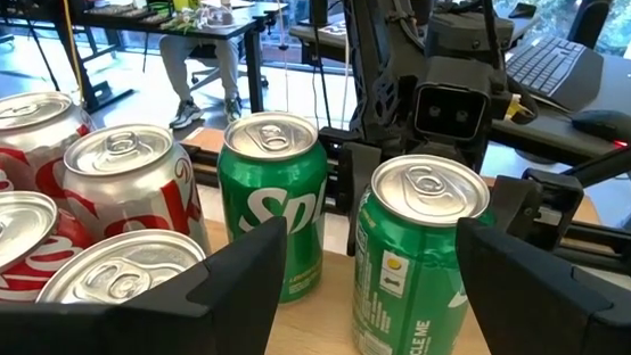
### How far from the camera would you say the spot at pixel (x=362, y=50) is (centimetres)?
41.1

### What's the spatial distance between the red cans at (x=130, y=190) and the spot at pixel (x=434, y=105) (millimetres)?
192

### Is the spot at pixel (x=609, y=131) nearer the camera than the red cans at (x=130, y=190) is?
No.

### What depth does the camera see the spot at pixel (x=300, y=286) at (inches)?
10.0

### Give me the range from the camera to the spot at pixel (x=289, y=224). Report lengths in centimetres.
21.7

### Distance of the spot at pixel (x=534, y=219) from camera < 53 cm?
Yes.

